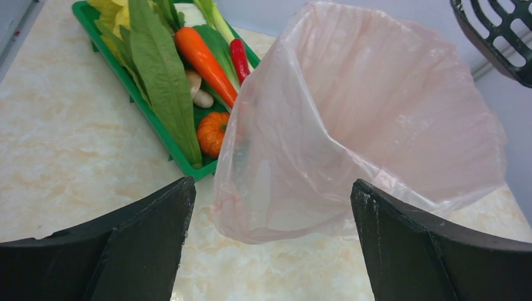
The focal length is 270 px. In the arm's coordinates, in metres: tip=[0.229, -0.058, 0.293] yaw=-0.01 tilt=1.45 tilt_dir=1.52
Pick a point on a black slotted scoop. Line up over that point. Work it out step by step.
Black slotted scoop: at (517, 72)
Spot straight below the gripper: (202, 268)
Gap right in the picture ≈ 0.188 m
Gap up in the picture ≈ 0.103 m
Picture right, in the arm's axes = (cos(yaw), sin(yaw)) = (cos(-0.01), sin(-0.01)) = (1.000, -0.010)
Picture up, in the arm's axes = (-sin(yaw), cos(yaw)) = (0.010, 1.000)
Move = gap right × picture right + gap up × picture up = 0.188 × (1.000, -0.010) + 0.103 × (0.010, 1.000) = (0.189, 0.101) m
Target = tip + move = (0.229, -0.058) + (0.189, 0.101) = (0.418, 0.043) m
Distance to move = √(0.189² + 0.101²) = 0.214 m
Lined up before moving (within 0.02 m)? 0.214 ≥ 0.02, so no
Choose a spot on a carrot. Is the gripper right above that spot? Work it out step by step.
Carrot: at (191, 45)
Spot straight below the gripper: (202, 268)
Gap right in the picture ≈ -0.075 m
Gap up in the picture ≈ 0.312 m
Picture right, in the arm's axes = (cos(yaw), sin(yaw)) = (cos(-0.01), sin(-0.01)) = (1.000, -0.010)
Picture up, in the arm's axes = (-sin(yaw), cos(yaw)) = (0.010, 1.000)
Move = gap right × picture right + gap up × picture up = -0.075 × (1.000, -0.010) + 0.312 × (0.010, 1.000) = (-0.072, 0.313) m
Target = tip + move = (0.229, -0.058) + (-0.072, 0.313) = (0.157, 0.255) m
Distance to move = √((-0.072)² + 0.313²) = 0.321 m
Lined up (within 0.02 m)? 0.321 ≥ 0.02, so no
